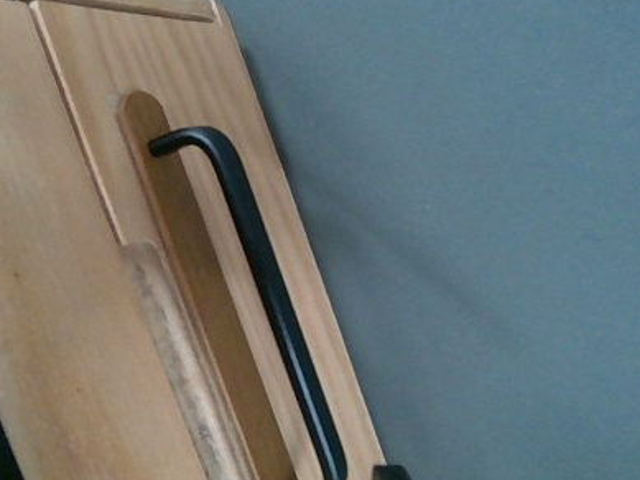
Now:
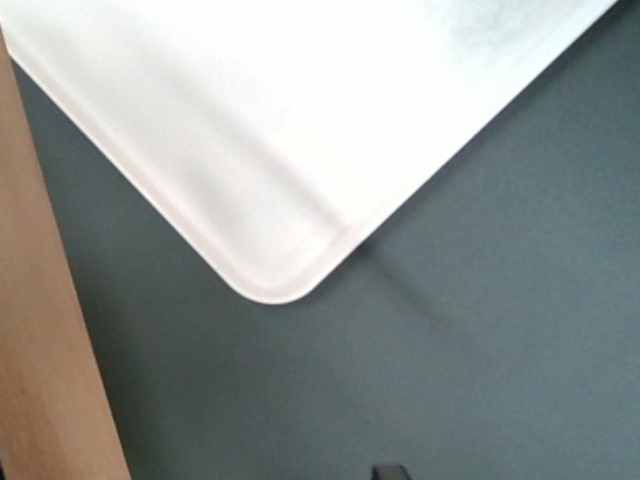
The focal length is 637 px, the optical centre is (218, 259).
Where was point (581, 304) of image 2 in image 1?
out of view
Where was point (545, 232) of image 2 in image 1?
out of view
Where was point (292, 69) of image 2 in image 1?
out of view
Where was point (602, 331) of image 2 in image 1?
out of view
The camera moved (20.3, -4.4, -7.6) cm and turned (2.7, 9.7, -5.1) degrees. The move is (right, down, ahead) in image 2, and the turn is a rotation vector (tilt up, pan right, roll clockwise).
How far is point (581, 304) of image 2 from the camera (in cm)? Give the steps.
In image 1: out of view, so can't triangulate
Depth by eye ≈ 31.5 cm
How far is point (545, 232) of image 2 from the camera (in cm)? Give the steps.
In image 1: out of view, so can't triangulate
Depth by eye ≈ 31.5 cm
